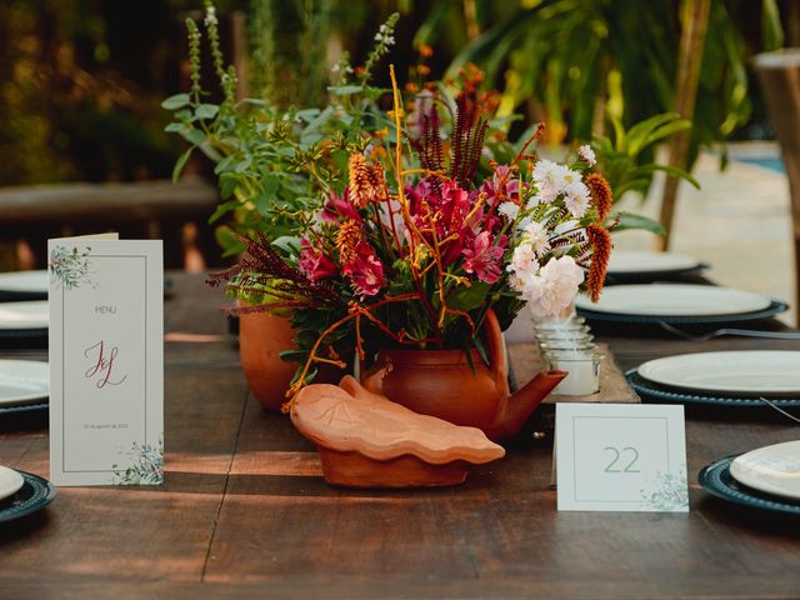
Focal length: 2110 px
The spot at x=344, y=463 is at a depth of 196 centimetres.
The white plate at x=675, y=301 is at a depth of 302 centimetres.
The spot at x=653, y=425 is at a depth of 190 centimetres.
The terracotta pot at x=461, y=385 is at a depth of 204 centimetres.
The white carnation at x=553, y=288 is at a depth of 195 centimetres.
